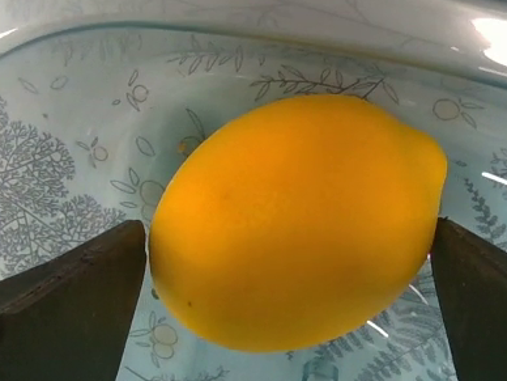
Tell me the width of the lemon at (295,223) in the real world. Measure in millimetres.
65 millimetres.
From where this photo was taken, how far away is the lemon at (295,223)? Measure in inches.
4.7 inches.
